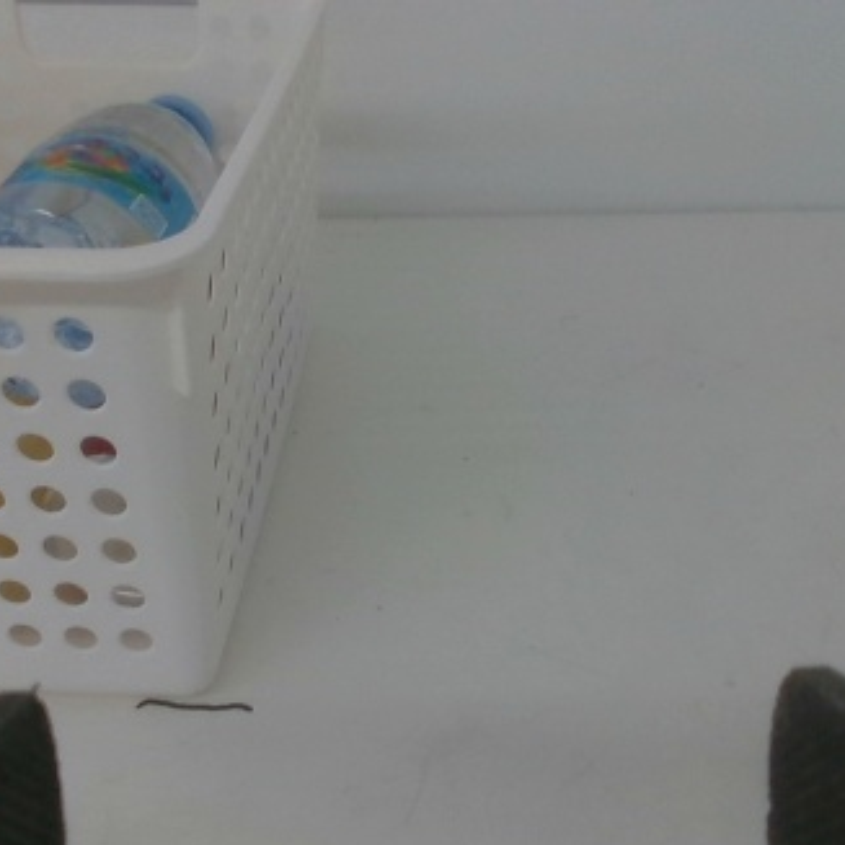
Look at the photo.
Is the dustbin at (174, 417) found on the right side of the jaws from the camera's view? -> No
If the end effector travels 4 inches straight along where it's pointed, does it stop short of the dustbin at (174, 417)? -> Yes
